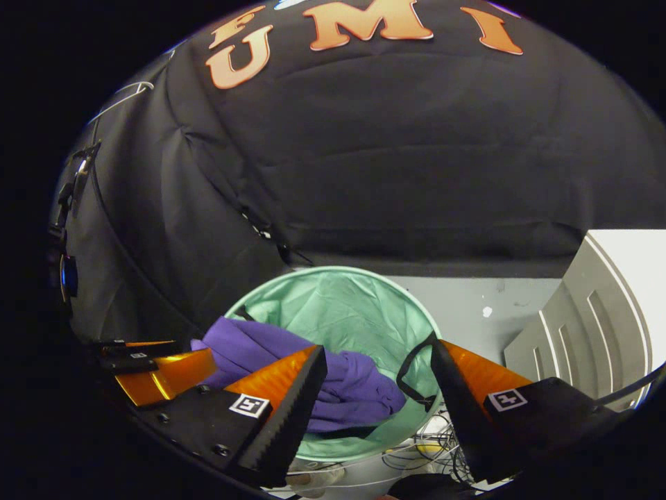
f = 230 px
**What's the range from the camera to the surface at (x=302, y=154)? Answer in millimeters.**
Roughly 697 millimeters.

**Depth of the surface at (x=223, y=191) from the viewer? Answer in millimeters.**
Roughly 857 millimeters.

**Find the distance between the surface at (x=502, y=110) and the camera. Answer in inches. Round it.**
Roughly 15 inches.

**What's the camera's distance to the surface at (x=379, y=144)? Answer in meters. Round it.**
Roughly 0.61 meters.

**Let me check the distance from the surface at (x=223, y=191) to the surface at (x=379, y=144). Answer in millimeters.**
Roughly 670 millimeters.

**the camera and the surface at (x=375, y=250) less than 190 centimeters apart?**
Yep.

